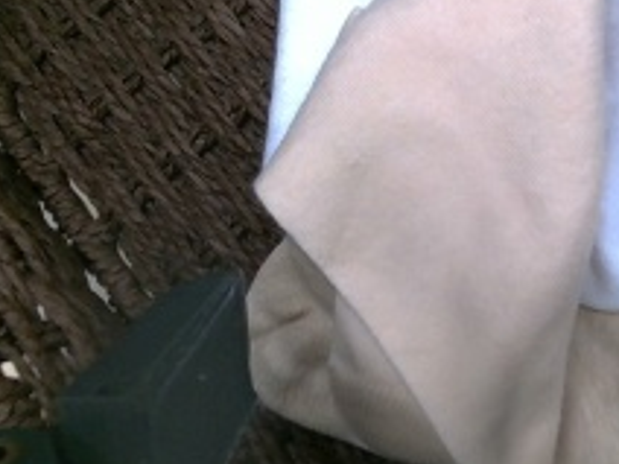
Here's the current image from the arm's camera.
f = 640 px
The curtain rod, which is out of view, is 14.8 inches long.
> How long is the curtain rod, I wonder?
The curtain rod is 14.8 inches long.
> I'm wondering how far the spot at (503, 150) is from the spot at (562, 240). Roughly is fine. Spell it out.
Two centimetres
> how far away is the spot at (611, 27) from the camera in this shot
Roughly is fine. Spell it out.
Fourteen centimetres
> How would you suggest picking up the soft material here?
Pinch a loose fold or edge gently and lift slowly so it doesn't snag on the weave.
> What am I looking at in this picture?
This is a close-up of beige and pale bluish-white fabric lying over a dark brown woven surface, with a dark gripper part at the lower left.
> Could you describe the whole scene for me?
Soft beige fabric hangs in loose folds across the middle and right of the view, with pale bluish-white fabric showing beside it. Behind it is a dark brown woven surface with a few bright gaps. A dark, angular gripper part reaches in from the lower left.
